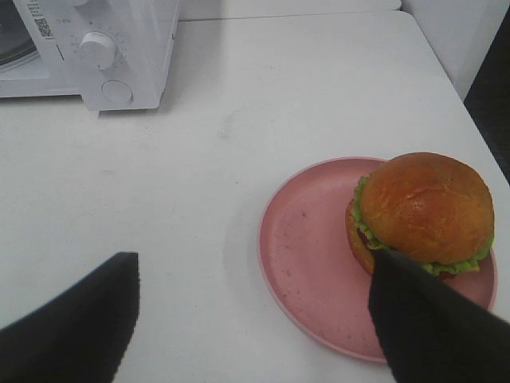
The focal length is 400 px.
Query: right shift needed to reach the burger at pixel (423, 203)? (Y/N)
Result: Y
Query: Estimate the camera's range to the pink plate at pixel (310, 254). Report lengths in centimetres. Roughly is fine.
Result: Around 38 cm
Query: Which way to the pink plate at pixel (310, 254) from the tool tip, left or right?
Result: Right
